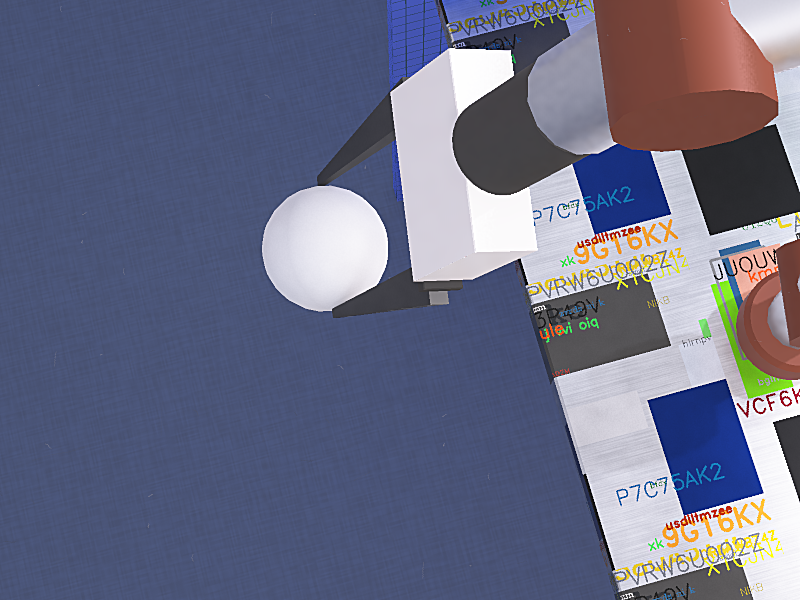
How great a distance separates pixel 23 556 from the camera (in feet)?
6.35

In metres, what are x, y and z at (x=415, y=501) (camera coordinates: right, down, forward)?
(0.019, 0.248, 1.950)

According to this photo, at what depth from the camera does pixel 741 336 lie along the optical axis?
3.714ft

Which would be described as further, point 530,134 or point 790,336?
point 790,336

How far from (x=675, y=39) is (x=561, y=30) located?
70.2 centimetres

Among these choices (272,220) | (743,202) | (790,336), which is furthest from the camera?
(743,202)

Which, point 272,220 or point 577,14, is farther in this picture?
point 577,14

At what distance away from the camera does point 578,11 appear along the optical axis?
121.2 cm

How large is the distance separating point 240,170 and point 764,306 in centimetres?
106.2

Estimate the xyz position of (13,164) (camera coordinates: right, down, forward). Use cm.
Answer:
(-50.3, -17.6, 206.1)

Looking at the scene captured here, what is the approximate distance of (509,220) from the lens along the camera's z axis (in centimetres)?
66.7

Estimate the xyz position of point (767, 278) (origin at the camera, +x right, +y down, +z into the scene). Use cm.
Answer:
(26.1, -1.5, 112.5)

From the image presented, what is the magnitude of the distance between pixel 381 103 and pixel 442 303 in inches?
4.20

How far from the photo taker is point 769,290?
1121 millimetres

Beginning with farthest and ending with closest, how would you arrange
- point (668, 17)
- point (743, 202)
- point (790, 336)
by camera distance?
point (743, 202)
point (790, 336)
point (668, 17)

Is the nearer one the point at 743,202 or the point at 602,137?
the point at 602,137

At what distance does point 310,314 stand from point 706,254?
2.992 feet

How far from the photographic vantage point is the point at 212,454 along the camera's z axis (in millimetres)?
1966

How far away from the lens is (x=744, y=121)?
1.783 ft

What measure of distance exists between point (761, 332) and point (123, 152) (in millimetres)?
1152

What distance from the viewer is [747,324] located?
1.12 m

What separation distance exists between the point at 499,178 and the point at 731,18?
0.487ft

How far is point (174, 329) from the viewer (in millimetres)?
2005
